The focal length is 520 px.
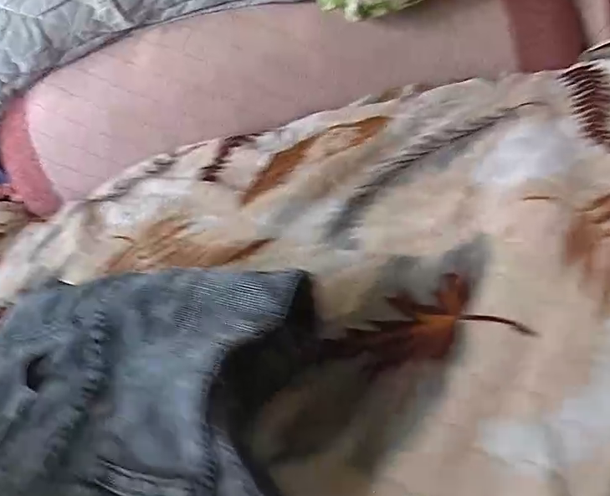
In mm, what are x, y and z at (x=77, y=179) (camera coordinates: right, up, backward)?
(-306, 106, -658)

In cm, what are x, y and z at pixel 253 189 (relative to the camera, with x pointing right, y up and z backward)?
(-4.6, 5.4, -46.8)

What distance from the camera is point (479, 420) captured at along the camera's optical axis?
21.5cm

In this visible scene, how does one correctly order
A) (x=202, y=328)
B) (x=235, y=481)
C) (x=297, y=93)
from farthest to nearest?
(x=297, y=93) → (x=202, y=328) → (x=235, y=481)

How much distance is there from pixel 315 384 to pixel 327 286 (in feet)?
0.25

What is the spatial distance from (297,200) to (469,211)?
14.2cm

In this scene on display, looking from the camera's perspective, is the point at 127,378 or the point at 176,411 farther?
the point at 127,378

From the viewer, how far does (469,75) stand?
562 mm

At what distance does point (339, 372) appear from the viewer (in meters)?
0.27

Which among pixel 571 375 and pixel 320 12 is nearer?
pixel 571 375

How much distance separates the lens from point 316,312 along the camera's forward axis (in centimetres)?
31.0

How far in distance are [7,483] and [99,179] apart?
20.59 inches

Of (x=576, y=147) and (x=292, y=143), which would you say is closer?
(x=576, y=147)

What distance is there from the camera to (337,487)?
8.31 inches

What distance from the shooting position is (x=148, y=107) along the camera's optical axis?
2.011 ft

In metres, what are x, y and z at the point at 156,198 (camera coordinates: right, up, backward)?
(-0.156, 0.057, -0.538)

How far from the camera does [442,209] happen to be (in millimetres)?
354

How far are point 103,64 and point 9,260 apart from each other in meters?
0.28

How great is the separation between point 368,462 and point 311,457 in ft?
0.09

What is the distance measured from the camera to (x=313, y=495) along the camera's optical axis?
0.21 meters

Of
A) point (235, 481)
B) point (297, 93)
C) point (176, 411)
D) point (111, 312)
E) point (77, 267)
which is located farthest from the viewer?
point (297, 93)

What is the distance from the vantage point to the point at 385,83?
1.886 ft

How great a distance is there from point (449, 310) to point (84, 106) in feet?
1.81
